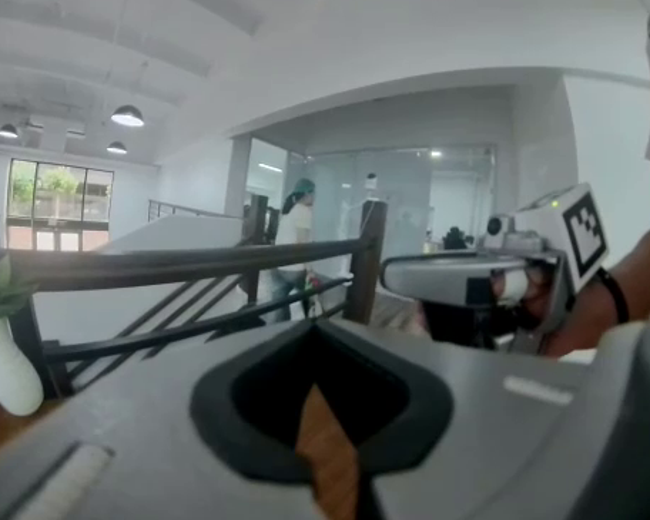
point (272, 130) depth estimate (m): 3.39
point (107, 165) depth estimate (m): 4.36
point (419, 47) depth estimate (m): 1.02
